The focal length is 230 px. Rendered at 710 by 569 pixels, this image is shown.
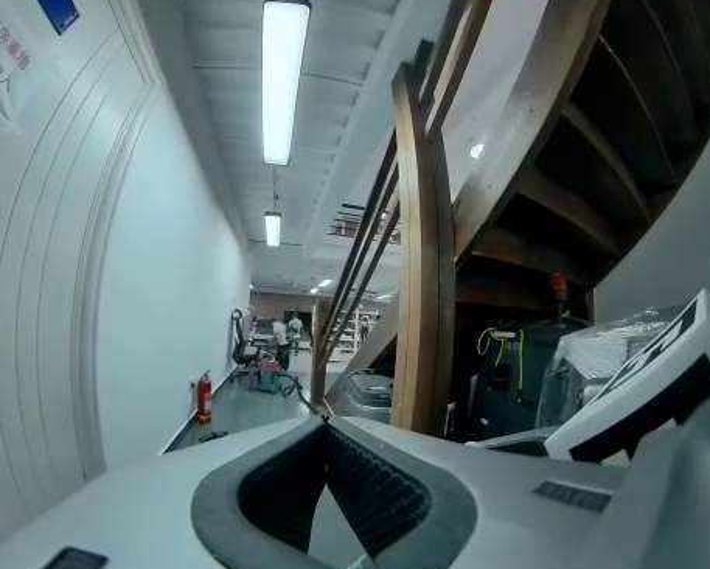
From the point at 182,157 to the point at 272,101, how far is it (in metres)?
0.810

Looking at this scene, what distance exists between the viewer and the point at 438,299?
949mm

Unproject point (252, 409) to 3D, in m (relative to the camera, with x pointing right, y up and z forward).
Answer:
(-1.334, -1.660, 2.656)

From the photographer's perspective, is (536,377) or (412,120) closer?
(536,377)

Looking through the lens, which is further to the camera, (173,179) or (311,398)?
(311,398)

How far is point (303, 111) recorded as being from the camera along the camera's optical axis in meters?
1.888

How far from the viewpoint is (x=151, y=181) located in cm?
107.7

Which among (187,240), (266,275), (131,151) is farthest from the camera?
(266,275)

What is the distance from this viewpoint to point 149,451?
3.373 feet

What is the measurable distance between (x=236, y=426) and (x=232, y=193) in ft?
10.348

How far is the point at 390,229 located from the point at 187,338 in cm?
204.4

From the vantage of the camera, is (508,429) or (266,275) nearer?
(508,429)

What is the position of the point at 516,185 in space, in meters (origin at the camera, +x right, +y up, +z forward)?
(0.593, 0.364, 0.762)

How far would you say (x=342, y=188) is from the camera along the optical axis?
315.4 cm

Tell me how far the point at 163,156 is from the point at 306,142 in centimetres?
154.2

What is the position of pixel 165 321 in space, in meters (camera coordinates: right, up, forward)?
(-1.444, -0.261, 1.440)

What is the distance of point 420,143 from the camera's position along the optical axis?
107.7 cm

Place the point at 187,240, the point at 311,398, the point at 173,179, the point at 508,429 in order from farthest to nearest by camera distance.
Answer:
the point at 311,398, the point at 187,240, the point at 173,179, the point at 508,429

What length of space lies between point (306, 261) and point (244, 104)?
3.253m

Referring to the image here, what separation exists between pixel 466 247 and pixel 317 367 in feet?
9.249

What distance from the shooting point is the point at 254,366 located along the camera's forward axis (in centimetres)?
379.3

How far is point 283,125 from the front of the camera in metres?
1.606

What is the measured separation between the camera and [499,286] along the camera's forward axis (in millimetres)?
1357
